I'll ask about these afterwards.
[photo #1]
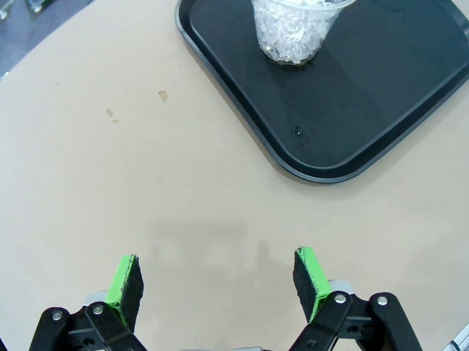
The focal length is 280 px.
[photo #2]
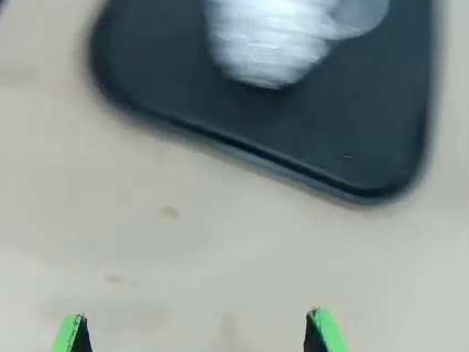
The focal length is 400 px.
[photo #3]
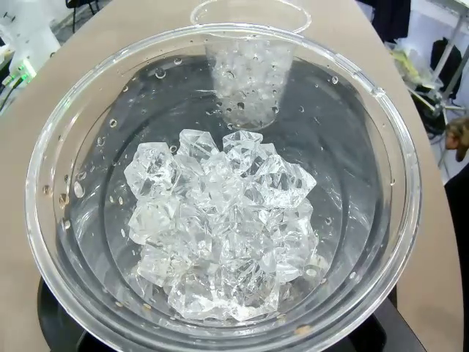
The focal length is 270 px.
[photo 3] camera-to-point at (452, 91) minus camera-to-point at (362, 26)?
The point at (452, 91) is farther by 1115 millimetres.
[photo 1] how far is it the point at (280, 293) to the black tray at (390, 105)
About 207 millimetres apart.
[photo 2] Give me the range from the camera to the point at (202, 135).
Maybe 270 millimetres.
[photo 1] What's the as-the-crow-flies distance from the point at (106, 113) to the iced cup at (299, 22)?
~202 millimetres
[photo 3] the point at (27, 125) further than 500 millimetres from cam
no
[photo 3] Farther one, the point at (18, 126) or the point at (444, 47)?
The point at (444, 47) is the farther one.
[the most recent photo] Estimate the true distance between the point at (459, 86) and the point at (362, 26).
I get 1846 millimetres.
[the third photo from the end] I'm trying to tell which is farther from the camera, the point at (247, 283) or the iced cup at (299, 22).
Farther: the point at (247, 283)
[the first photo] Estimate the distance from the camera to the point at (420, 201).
The depth is 237 millimetres.
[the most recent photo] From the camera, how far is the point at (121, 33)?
380 millimetres.
